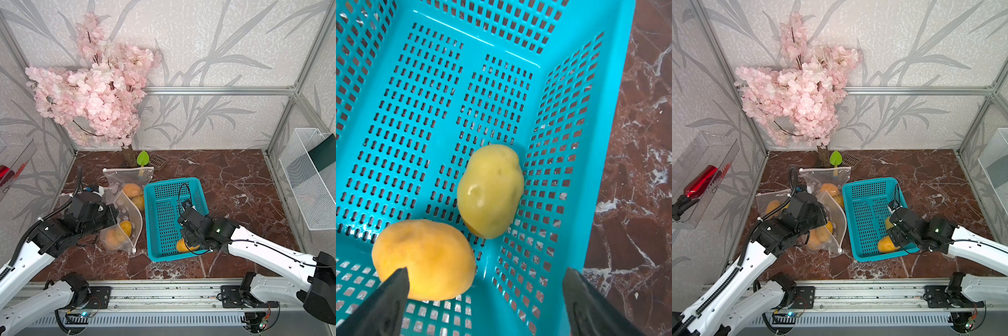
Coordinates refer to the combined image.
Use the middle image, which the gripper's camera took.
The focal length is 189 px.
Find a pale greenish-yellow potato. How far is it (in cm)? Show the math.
Location: (490, 191)
Opposite edges: (460, 180), (520, 200)
Size in pixels = √((520 − 460)² + (200 − 180)²) = 63 px
Actual size ≈ 6.3 cm
Distance from the camera = focal length × actual size ÷ size in pixels = 189 × 6.3 ÷ 63 = 18.9 cm
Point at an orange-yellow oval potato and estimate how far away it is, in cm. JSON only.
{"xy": [425, 259], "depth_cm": 14.8}
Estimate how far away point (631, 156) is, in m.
0.274
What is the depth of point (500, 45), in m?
0.251
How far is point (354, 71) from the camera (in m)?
0.204
